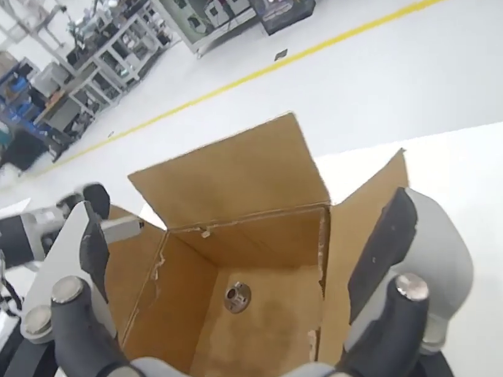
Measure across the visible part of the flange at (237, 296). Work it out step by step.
Actual size ≈ 5.7 cm
Edge pixels: (226, 308), (248, 286)
Apparent size = √((248 - 226)² + (308 - 286)²) = 31 px
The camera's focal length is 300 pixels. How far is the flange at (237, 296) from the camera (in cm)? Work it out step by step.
Depth = focal length × actual size / apparent size = 300 × 5.7 / 31 = 55.2 cm
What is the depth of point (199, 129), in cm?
254.9
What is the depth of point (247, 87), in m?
2.490
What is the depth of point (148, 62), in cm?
523.2
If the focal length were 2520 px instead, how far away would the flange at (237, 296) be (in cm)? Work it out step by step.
Depth = focal length × actual size / apparent size = 2520 × 5.7 / 31 = 463.4 cm
